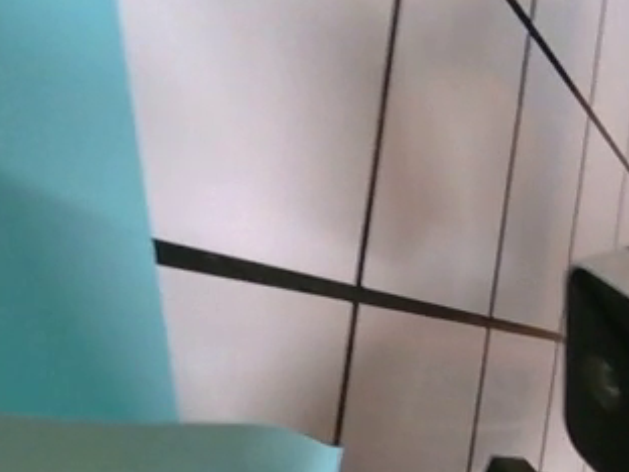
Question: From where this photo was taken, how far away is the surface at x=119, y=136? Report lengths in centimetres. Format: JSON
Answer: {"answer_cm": 11.6}

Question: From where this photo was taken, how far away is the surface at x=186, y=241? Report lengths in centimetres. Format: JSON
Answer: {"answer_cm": 13.1}

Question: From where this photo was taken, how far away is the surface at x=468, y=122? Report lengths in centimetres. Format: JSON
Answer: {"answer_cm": 23.9}

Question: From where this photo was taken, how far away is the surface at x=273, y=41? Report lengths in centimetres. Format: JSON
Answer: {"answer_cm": 14.9}

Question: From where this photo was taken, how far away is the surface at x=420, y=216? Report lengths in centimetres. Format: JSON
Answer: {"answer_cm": 21.4}

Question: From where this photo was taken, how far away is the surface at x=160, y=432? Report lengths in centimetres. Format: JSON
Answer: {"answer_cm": 12.2}

